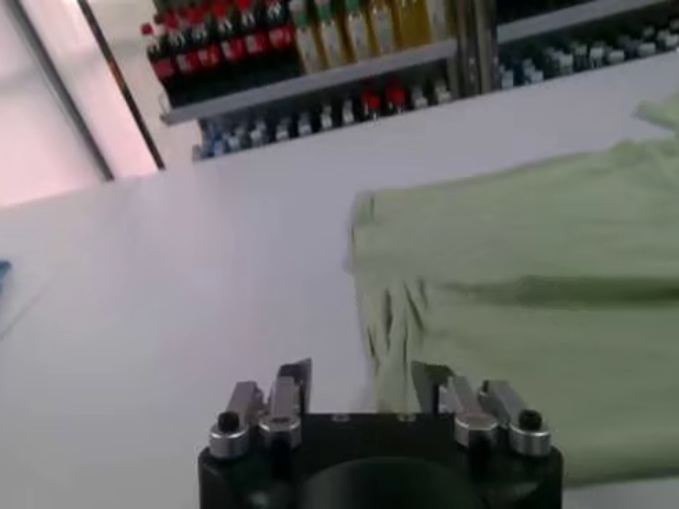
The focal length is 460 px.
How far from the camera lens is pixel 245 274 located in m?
0.435

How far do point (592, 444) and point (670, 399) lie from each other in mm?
51

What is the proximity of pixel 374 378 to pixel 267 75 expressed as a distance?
1.197 metres

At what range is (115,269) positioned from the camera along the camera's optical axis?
50.3cm

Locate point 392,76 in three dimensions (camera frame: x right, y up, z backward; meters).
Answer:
(0.168, 0.569, -1.471)

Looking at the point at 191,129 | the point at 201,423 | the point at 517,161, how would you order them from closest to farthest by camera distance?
the point at 201,423
the point at 517,161
the point at 191,129

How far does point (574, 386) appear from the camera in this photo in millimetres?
254

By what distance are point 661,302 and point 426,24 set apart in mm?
1147

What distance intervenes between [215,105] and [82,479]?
121.0 centimetres

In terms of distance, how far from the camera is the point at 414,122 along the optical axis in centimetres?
63.2

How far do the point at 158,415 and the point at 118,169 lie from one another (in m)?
2.106

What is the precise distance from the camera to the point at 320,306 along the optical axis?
373 mm

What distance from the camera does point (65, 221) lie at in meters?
0.647

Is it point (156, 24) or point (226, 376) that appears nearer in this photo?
point (226, 376)

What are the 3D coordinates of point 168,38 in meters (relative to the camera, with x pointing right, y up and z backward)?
(-0.476, 0.599, -1.264)

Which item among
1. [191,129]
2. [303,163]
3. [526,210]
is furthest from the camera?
[191,129]

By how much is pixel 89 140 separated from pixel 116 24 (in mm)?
553

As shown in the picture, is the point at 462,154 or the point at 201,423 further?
the point at 462,154

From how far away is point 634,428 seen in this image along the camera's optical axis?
0.227m

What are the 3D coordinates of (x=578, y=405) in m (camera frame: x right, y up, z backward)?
(0.129, -0.082, -0.245)

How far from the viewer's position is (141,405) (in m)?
0.329

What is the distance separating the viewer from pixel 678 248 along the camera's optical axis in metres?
0.313

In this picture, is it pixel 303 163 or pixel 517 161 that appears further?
pixel 303 163
